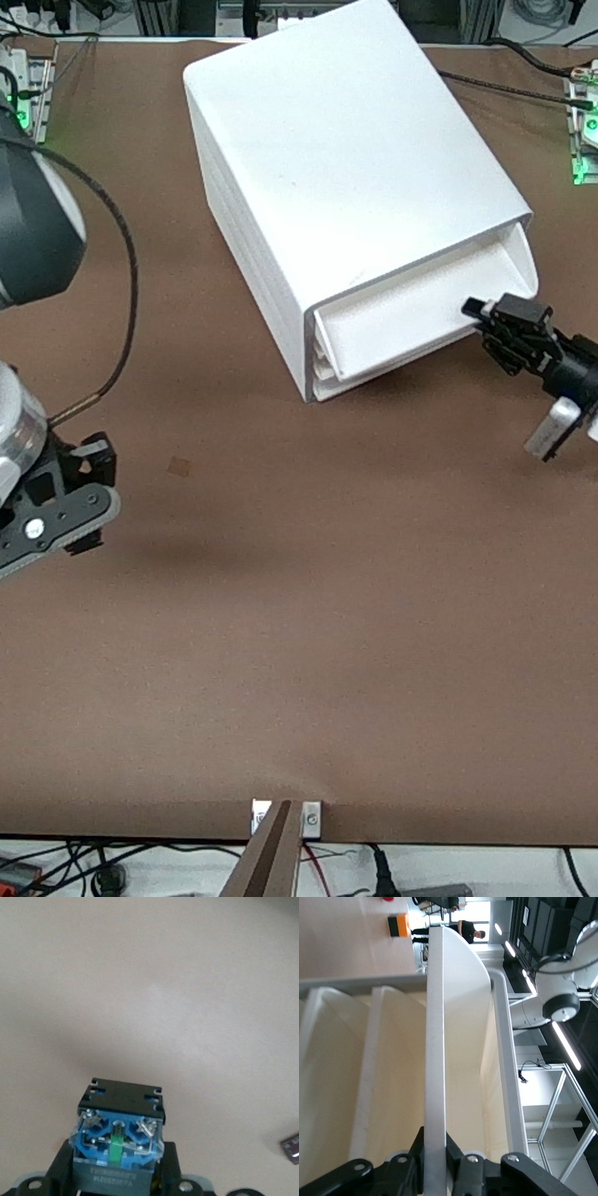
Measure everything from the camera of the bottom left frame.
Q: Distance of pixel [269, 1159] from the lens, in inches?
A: 17.6 inches
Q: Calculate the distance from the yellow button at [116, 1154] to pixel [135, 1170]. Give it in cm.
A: 1.0 centimeters
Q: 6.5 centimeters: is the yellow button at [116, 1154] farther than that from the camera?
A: yes
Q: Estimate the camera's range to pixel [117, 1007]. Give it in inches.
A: 17.3 inches
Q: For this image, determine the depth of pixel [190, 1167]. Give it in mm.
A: 448 millimeters
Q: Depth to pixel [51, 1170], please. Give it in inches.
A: 5.1 inches
